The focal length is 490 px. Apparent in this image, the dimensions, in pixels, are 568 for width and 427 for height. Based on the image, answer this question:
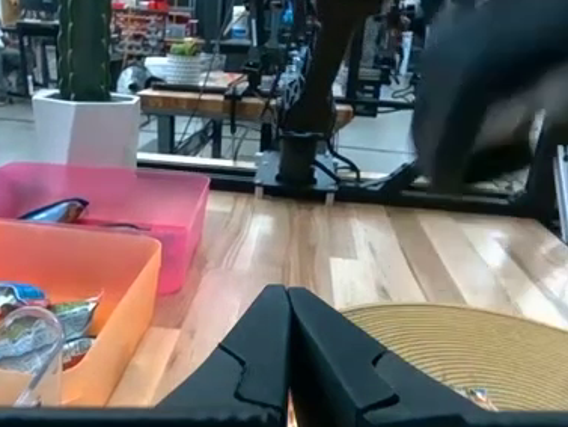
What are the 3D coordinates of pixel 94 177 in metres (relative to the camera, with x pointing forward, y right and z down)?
(0.605, -0.242, -0.046)

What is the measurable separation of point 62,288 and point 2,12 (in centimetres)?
483.7

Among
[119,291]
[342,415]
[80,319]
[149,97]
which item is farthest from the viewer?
[149,97]

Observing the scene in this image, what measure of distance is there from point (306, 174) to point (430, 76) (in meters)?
0.620

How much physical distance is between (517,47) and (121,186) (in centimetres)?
55.5

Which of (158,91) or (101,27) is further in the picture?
(158,91)

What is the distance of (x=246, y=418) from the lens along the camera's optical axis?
3.4 cm

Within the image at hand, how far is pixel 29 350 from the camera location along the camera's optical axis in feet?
1.004

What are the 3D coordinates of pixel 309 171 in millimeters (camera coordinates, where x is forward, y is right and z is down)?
(762, 38, -65)

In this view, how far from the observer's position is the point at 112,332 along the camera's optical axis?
0.306m

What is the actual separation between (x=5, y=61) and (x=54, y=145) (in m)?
4.620

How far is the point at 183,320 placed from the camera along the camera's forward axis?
16.52 inches

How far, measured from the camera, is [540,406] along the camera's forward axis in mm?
357

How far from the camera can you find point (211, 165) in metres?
0.838

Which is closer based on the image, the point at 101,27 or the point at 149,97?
the point at 101,27

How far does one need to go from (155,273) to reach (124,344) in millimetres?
77

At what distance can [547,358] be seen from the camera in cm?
41.6

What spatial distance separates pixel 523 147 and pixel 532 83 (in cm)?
2.9

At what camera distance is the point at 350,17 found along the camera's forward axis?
20.31 inches

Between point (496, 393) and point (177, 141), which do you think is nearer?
point (496, 393)

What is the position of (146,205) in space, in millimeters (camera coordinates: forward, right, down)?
(617, -177, -10)

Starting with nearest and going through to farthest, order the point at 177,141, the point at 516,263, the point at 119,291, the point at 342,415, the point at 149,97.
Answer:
the point at 342,415 → the point at 119,291 → the point at 516,263 → the point at 149,97 → the point at 177,141

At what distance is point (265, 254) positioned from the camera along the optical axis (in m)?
0.562
